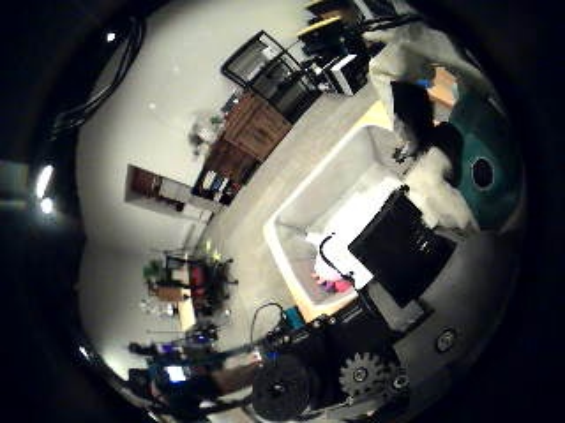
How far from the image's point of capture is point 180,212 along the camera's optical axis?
9.067ft

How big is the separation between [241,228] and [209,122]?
1.77 meters

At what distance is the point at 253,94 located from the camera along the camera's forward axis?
4.896 ft

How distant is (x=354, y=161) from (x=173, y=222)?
376.5 centimetres

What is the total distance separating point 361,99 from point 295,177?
130.5cm

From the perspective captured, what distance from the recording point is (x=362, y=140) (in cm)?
26.0

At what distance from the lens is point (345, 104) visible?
132.1 cm

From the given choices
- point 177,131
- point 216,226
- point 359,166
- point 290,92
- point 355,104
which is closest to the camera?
point 359,166

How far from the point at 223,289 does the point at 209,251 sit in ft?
3.63

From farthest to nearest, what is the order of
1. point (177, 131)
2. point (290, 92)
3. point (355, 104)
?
point (290, 92)
point (177, 131)
point (355, 104)

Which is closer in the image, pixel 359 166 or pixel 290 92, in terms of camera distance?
pixel 359 166

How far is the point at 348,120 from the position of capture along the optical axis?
1238mm

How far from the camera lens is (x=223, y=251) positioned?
2.34m

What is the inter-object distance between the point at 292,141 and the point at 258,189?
0.89 meters

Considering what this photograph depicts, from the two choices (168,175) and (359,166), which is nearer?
(359,166)

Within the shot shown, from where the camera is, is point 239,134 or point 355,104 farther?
point 239,134

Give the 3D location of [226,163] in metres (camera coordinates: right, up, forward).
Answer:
(-0.903, 0.741, 2.044)

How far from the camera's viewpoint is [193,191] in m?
2.20

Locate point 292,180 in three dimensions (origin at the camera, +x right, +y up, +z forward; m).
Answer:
(0.127, 0.334, 1.612)

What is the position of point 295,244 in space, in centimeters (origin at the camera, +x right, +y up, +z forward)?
(3.6, -9.5, 34.2)

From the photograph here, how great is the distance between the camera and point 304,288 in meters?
0.23

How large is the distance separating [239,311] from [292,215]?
2068 mm

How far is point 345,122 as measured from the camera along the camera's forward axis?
126.8 centimetres
